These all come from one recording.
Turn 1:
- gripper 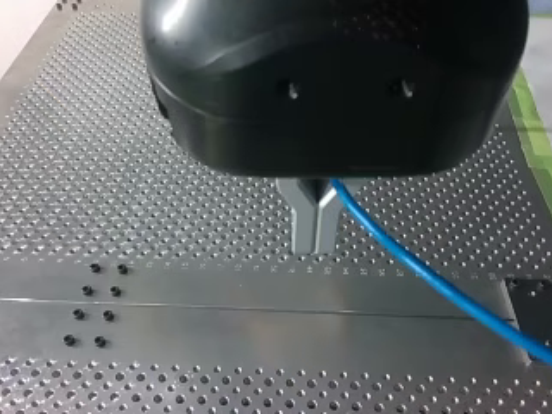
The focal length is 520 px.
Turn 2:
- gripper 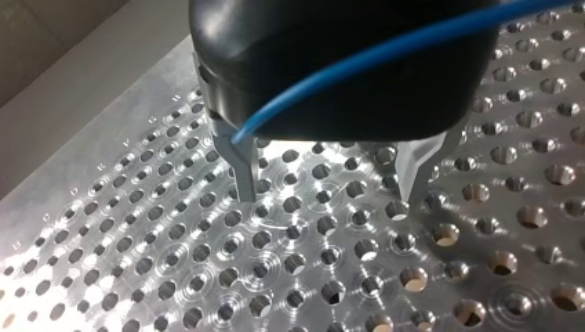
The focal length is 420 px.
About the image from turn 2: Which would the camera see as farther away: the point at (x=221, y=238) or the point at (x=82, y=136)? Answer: The point at (x=82, y=136).
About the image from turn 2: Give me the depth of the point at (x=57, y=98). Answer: Approximately 73.6 inches.
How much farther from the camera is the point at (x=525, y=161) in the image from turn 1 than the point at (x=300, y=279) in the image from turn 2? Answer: 21.8 inches.
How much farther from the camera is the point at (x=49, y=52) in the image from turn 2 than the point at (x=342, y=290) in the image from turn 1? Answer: 60.3 inches.
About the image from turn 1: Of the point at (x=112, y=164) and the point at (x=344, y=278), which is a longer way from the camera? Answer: The point at (x=112, y=164).
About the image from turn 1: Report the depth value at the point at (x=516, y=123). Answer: Approximately 30.5 inches.
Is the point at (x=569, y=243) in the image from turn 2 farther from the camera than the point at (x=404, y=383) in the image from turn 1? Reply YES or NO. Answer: NO.
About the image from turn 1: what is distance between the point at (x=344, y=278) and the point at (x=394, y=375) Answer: Approximately 4.7 inches.
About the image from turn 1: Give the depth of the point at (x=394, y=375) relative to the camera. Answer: Approximately 19.4 inches.
